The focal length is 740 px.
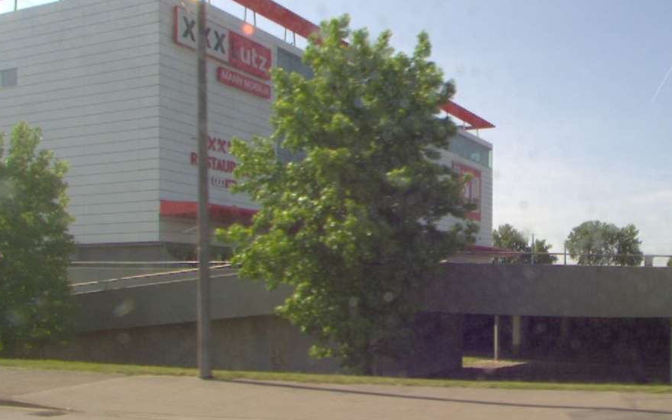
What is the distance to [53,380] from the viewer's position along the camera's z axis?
43.6ft

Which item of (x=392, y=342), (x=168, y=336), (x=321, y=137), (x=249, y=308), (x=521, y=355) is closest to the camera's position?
(x=321, y=137)

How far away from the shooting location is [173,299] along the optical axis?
24.6 metres

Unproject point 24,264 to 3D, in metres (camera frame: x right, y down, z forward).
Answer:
(-9.66, 1.76, 25.55)

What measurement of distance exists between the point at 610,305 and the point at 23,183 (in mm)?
17601

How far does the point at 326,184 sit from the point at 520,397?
28.5 feet

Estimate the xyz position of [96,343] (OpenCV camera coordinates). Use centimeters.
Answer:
(-825, 457, 2761)

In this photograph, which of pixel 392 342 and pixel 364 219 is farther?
pixel 392 342

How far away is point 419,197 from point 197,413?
855 centimetres

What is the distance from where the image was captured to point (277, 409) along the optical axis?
398 inches

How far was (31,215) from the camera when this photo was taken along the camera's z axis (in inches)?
1027

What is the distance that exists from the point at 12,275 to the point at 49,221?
2.22 meters

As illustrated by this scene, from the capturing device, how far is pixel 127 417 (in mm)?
9992

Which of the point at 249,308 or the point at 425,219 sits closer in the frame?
the point at 425,219

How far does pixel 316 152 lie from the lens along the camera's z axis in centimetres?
1545

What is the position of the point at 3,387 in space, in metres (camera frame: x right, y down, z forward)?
(-5.16, 2.74, 12.57)

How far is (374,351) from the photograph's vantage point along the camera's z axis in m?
17.7

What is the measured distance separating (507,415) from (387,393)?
2.37 metres

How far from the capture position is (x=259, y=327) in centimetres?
2372

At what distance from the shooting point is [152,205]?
67.6 m

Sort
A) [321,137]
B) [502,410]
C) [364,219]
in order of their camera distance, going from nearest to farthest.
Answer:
[502,410], [364,219], [321,137]

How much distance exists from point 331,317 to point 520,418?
7.85 meters

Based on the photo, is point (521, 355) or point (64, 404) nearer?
point (64, 404)
